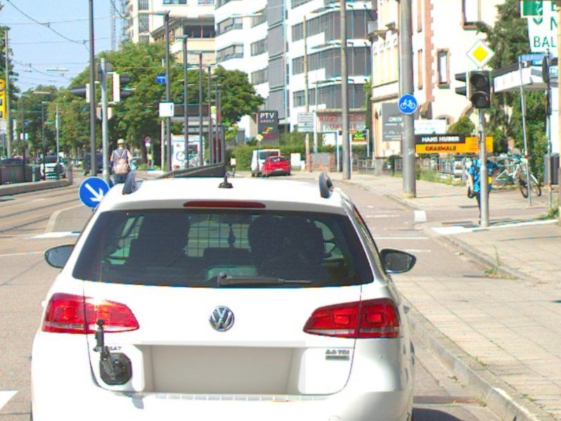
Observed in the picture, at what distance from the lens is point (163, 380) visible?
9833mm

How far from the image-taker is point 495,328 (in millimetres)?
20515

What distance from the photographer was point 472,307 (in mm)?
23432

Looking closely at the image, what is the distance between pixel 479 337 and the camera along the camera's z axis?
1952cm

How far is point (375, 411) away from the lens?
983cm

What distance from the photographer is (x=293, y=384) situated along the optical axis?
9.93 meters

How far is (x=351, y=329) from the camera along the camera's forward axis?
9.77m

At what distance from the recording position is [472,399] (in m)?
15.9
